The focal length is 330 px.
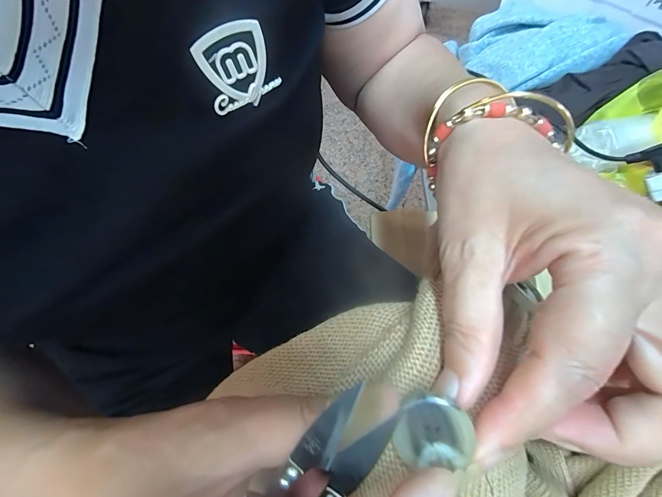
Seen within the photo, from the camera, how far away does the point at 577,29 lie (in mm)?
545

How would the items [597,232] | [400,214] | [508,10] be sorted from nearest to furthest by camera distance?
[597,232] < [400,214] < [508,10]

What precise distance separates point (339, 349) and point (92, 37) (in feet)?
0.529

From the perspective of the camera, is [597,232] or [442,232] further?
[442,232]

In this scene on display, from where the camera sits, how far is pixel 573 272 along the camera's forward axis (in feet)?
0.305

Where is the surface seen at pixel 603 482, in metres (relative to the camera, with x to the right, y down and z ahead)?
(0.157, 0.135, 0.188)

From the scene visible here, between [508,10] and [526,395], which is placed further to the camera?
[508,10]

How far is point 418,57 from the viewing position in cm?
25.0

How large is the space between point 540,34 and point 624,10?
0.492m

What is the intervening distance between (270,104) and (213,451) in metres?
0.160

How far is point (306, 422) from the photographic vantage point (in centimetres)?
10.4

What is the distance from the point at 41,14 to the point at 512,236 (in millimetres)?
174

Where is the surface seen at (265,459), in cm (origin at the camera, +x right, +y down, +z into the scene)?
(-2.1, 6.6, 10.2)

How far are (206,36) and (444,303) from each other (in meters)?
0.153

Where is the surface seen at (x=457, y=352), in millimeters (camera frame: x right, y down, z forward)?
(45, 36, 115)

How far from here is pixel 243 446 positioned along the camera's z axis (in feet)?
0.336

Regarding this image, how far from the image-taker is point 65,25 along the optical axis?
11.5 cm

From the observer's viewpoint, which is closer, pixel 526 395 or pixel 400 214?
pixel 526 395

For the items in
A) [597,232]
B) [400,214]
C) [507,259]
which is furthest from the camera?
[400,214]

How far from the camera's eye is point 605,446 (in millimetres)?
97

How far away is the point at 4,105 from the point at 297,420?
0.510 feet

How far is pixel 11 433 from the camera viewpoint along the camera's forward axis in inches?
5.22

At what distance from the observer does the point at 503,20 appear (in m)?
0.630
